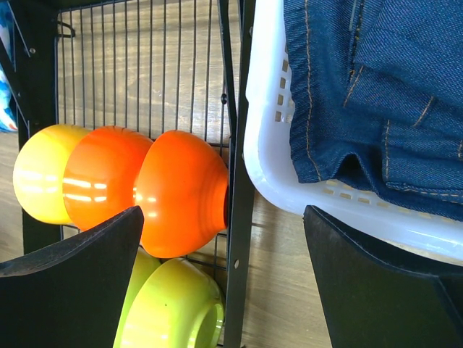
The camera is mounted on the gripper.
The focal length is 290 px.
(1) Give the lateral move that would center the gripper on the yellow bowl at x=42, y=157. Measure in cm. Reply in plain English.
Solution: The sideways correction needed to align the end effector with the yellow bowl at x=42, y=157 is 17.5 cm left.
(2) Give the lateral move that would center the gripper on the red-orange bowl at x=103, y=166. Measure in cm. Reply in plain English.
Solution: The sideways correction needed to align the end effector with the red-orange bowl at x=103, y=166 is 10.3 cm left.
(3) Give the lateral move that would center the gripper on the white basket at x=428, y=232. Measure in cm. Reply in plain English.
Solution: The sideways correction needed to align the end effector with the white basket at x=428, y=232 is 10.4 cm right.
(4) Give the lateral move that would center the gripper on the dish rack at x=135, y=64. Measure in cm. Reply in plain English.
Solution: The sideways correction needed to align the end effector with the dish rack at x=135, y=64 is 10.7 cm left.
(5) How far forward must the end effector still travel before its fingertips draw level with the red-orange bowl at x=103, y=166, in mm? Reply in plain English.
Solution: Depth-wise, along the approach, the red-orange bowl at x=103, y=166 lies in front of the fingers by 79 mm.
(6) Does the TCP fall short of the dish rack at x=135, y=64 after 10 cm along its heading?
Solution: Yep.
